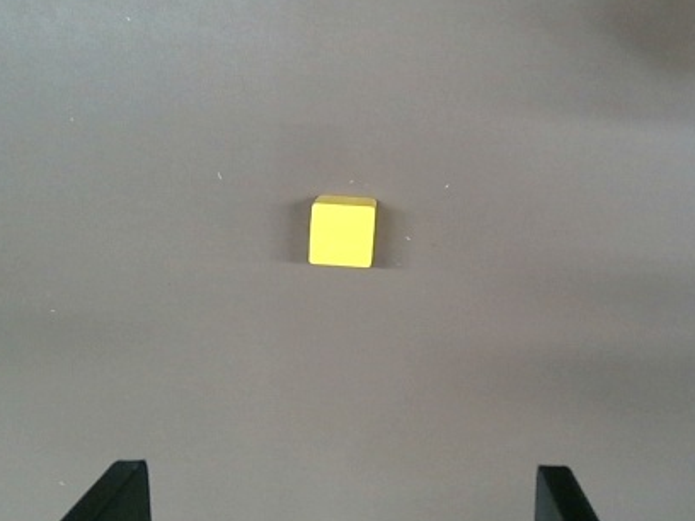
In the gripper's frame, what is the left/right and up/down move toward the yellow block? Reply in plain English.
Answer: Correction is 2.6 cm left and 3.0 cm up.
